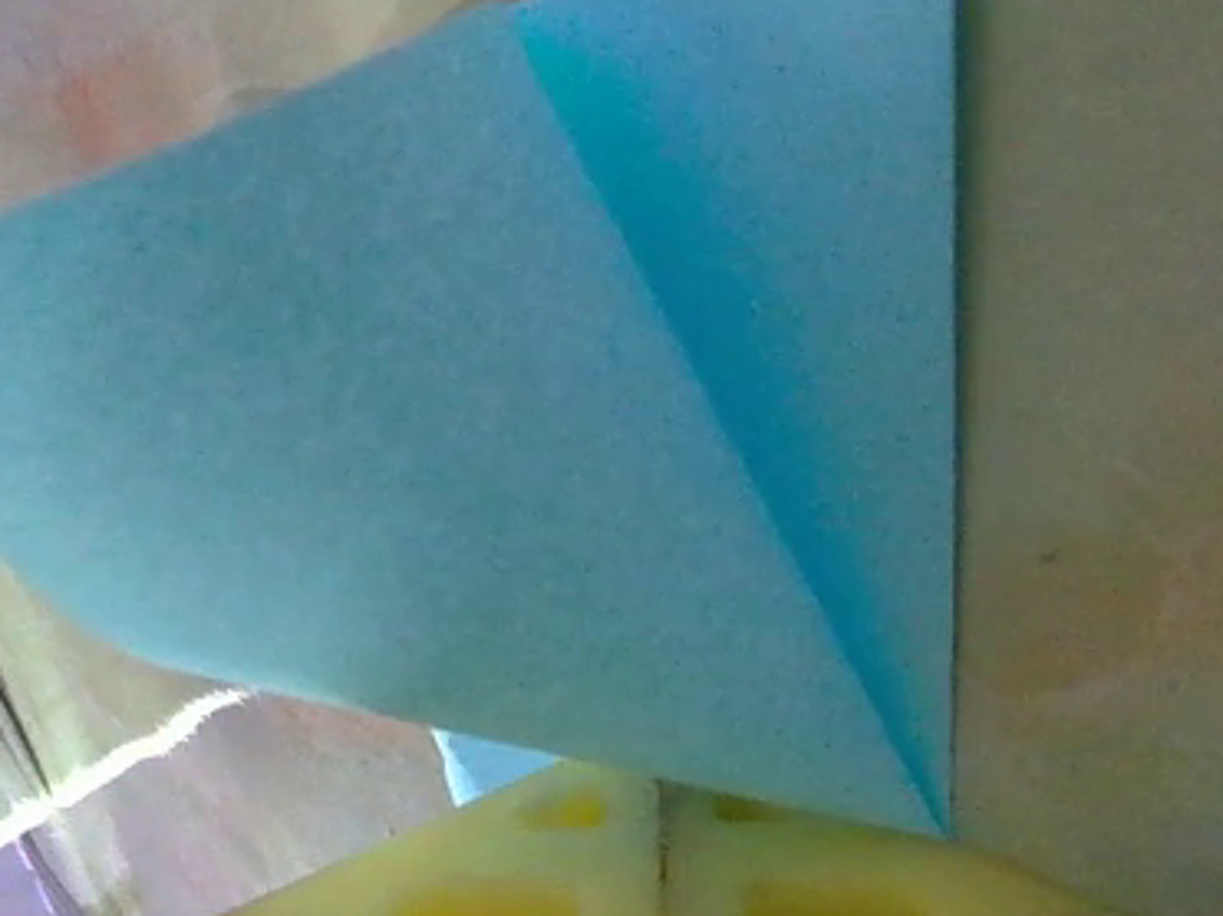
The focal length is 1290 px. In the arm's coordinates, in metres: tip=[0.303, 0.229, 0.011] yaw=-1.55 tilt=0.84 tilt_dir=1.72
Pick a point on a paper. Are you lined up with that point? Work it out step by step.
Paper: pixel (440, 403)
Going straight down, the gripper lands at: (694, 782)
Offset right in the image: about -0.005 m
Offset up in the image: about 0.039 m
Image right, in the arm's axes = (cos(yaw), sin(yaw)) = (cos(-1.55), sin(-1.55)) = (0.021, -1.000)
Image up, in the arm's axes = (-sin(yaw), cos(yaw)) = (1.000, 0.021)
Move = offset right * image right + offset up * image up = -0.005 * (0.021, -1.000) + 0.039 * (1.000, 0.021) = (0.039, 0.006) m
Goal = tip + move = (0.303, 0.229) + (0.039, 0.006) = (0.342, 0.235) m
Distance to move = sqrt(0.039^2 + 0.006^2) = 0.039 m
Lined up (within 0.02 m)? 0.039 >= 0.02, so no
